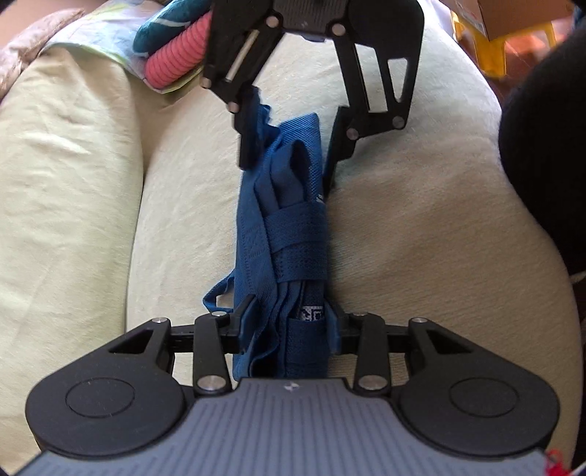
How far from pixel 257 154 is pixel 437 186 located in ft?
0.386

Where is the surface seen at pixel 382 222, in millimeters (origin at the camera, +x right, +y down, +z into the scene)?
(54, -11, 161)

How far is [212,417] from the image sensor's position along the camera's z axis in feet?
0.158

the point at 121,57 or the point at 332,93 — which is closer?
the point at 332,93

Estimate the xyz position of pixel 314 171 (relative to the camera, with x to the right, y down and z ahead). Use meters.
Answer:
(0.012, -0.040, 0.157)

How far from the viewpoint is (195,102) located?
44.2 cm

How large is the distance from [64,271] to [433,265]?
458mm

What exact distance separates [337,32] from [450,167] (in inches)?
3.99

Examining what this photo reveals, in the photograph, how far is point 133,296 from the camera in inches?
15.00

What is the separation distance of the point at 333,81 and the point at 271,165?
12.6 centimetres

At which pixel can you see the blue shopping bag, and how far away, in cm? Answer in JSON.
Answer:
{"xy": [282, 234], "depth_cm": 14.4}

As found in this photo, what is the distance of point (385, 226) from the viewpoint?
160 mm

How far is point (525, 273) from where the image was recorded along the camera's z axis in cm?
10.4

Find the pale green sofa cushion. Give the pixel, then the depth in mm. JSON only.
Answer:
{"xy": [421, 226], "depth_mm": 147}

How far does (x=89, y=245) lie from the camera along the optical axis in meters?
0.345

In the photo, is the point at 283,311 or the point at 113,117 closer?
the point at 283,311

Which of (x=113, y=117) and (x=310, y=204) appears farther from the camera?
(x=113, y=117)

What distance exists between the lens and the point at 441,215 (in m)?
0.141

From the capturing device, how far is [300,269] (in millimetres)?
137
